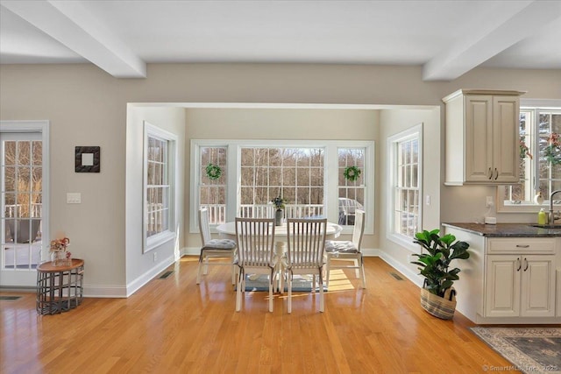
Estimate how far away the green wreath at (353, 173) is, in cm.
609.4
